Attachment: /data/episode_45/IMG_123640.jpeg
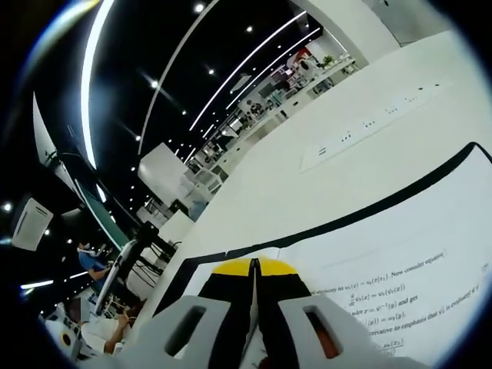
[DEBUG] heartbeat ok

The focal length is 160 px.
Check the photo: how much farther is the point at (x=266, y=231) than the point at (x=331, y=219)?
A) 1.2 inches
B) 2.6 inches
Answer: B
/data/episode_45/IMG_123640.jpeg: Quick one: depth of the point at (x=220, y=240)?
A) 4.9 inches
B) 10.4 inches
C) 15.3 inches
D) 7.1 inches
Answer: B
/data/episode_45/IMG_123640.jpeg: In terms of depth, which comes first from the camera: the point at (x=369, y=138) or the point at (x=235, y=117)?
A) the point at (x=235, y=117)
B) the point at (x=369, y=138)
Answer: B
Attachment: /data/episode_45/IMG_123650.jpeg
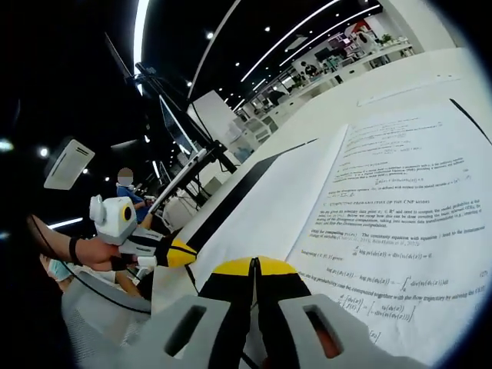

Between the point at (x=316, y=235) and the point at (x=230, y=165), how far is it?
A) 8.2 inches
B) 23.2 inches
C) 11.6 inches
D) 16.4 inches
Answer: B
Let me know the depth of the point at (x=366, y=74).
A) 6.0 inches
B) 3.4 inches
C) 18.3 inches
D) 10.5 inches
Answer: C
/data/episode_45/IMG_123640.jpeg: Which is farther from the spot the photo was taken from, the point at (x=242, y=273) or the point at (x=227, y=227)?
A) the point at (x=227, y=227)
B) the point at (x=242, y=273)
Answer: A
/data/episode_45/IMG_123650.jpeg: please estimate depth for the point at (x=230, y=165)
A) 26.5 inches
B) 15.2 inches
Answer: A
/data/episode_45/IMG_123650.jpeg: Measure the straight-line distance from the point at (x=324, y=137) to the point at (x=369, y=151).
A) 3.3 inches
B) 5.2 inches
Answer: B
